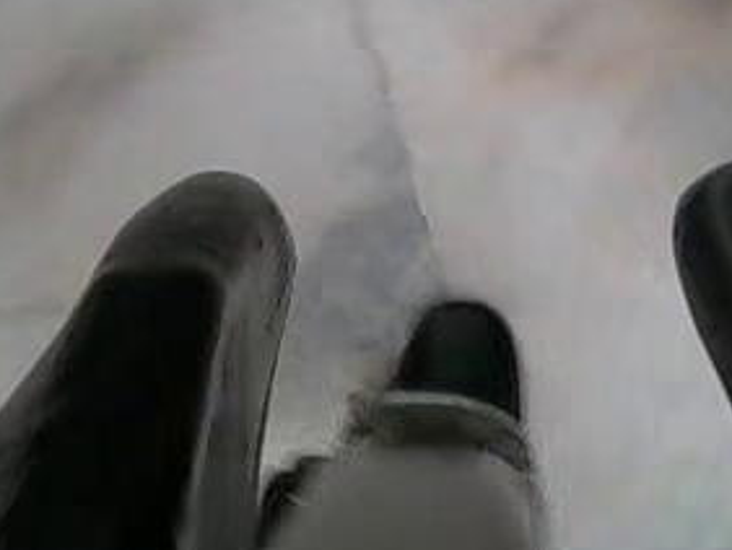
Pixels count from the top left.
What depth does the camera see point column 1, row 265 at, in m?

0.673m

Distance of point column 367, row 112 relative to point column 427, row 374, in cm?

16.4cm

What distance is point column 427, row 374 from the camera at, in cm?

59.7cm

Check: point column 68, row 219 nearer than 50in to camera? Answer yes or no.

yes

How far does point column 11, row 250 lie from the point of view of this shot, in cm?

67.1cm

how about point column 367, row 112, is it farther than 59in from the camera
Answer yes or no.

no

